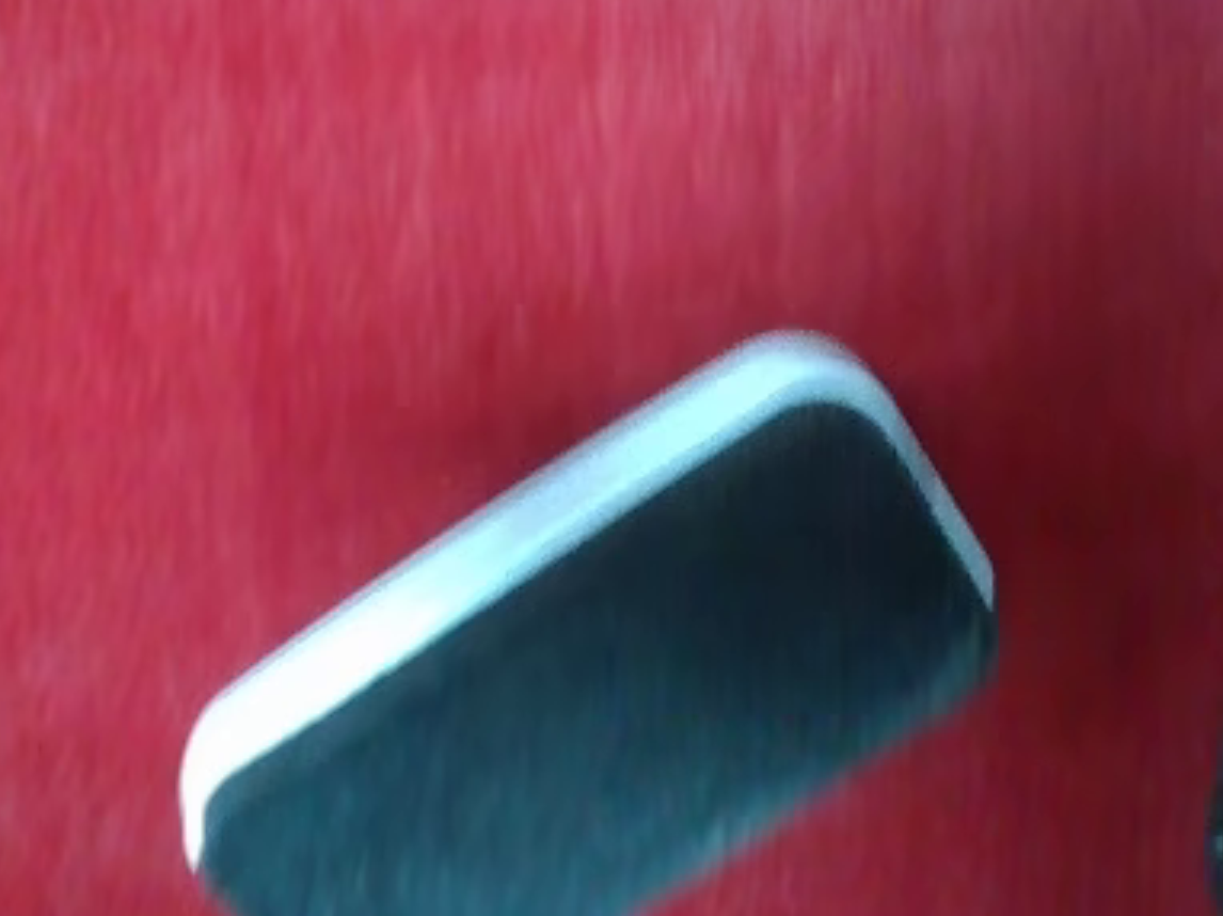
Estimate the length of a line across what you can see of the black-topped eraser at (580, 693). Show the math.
Real size ~ 6.4 cm
Opposite edges: (467, 521), (697, 871)
Size in pixels = sqrt((697 - 467)**2 + (871 - 521)**2) = 419 px
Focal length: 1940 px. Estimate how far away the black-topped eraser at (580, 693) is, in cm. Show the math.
Depth = focal length * real size / size in pixels = 1940 * 6.4 / 419 = 29.6 cm
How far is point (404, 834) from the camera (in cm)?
29.7
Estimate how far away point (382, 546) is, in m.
0.319
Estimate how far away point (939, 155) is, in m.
0.310
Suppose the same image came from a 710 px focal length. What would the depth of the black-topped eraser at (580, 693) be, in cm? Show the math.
Depth = focal length * real size / size in pixels = 710 * 6.4 / 419 = 10.8 cm
